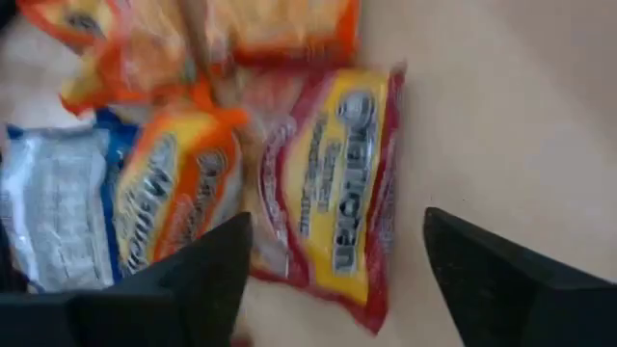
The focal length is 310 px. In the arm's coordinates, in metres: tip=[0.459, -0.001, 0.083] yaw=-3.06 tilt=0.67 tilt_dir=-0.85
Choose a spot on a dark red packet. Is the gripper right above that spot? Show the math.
Dark red packet: at (332, 188)
Where the gripper would land: (374, 227)
Offset right in the picture: about -0.019 m
Offset up in the picture: about 0.019 m
Picture right, in the arm's axes = (cos(yaw), sin(yaw)) = (cos(-3.06), sin(-3.06)) = (-0.997, -0.082)
Picture up, in the arm's axes = (-sin(yaw), cos(yaw)) = (0.082, -0.997)
Move = offset right * picture right + offset up * picture up = -0.019 * (-0.997, -0.082) + 0.019 * (0.082, -0.997) = (0.021, -0.017) m
New position = tip + move = (0.459, -0.001) + (0.021, -0.017) = (0.480, -0.018) m
Length of the move = sqrt(0.021^2 + (-0.017)^2) = 0.027 m
Lined up (within 0.02 m)? 0.027 >= 0.02, so no
